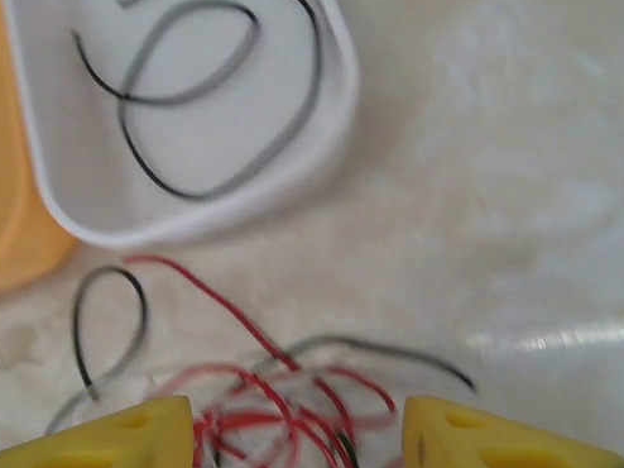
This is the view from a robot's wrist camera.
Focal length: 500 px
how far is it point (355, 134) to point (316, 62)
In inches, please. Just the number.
1.9
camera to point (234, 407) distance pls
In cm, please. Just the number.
26.1
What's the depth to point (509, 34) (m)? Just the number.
0.264
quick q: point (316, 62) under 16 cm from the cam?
Nope.
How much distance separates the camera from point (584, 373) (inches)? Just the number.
9.0
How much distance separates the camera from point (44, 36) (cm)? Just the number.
27.9
